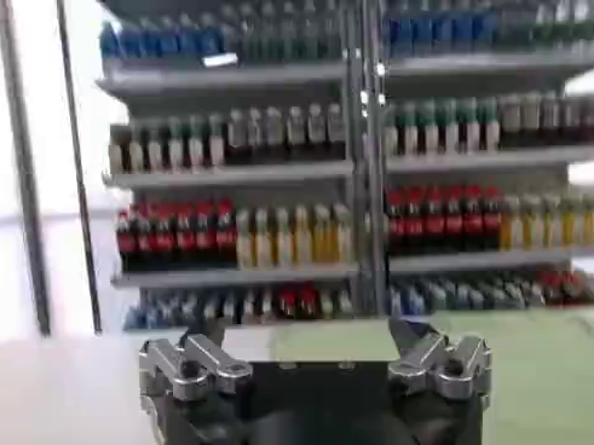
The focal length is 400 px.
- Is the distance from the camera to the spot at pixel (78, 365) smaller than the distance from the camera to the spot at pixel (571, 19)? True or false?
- True.
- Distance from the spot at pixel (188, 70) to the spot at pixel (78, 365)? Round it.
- Approximately 3 ft.
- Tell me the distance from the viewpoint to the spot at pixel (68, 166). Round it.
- Approximately 6 ft.
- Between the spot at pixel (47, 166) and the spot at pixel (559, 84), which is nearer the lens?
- The spot at pixel (559, 84).
